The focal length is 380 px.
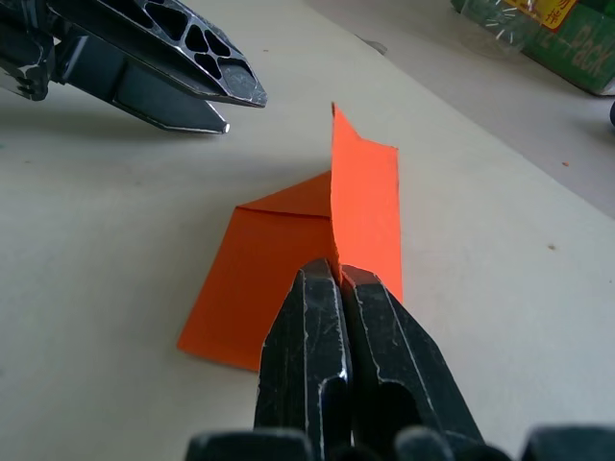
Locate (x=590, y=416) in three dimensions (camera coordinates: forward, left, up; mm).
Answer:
(129, -98, -65)

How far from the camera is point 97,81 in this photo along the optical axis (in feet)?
0.520

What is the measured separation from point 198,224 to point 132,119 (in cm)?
8.0

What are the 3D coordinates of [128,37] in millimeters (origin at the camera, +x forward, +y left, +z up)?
(125, 60, 64)

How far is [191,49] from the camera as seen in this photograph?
0.458ft

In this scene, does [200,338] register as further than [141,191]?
No

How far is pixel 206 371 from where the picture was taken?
11.5cm

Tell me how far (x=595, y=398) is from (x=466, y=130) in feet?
0.551

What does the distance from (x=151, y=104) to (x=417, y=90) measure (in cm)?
18.8

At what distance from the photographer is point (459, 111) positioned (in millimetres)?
265

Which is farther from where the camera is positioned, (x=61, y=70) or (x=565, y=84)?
(x=565, y=84)

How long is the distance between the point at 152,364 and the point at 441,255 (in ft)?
0.398

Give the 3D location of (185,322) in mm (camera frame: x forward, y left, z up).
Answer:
(126, 41, -32)

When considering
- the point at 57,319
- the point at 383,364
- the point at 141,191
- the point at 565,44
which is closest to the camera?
the point at 383,364

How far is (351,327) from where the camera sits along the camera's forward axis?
0.070m

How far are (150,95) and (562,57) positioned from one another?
1.215ft

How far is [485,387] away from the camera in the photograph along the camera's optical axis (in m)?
0.128

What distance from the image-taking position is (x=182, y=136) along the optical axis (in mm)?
190

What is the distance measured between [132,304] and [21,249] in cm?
4.7

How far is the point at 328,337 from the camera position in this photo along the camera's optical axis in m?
0.064

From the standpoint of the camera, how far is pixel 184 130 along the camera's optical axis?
0.597 ft

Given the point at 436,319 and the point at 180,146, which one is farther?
the point at 180,146

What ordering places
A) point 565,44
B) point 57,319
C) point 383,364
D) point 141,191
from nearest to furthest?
point 383,364, point 57,319, point 141,191, point 565,44
